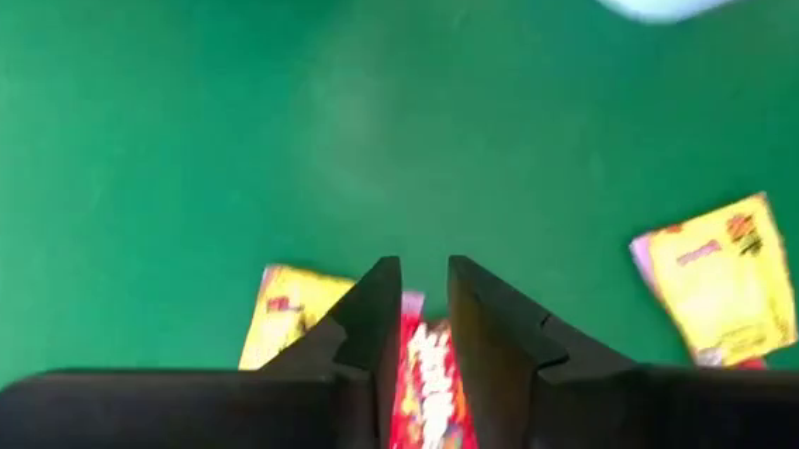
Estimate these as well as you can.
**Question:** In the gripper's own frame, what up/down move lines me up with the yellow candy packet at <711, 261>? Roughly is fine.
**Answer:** Down by 5 cm.

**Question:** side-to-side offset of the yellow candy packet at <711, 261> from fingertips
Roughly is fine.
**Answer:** Right by 15 cm.

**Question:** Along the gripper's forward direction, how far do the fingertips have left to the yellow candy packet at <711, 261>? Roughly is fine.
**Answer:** 11 cm.

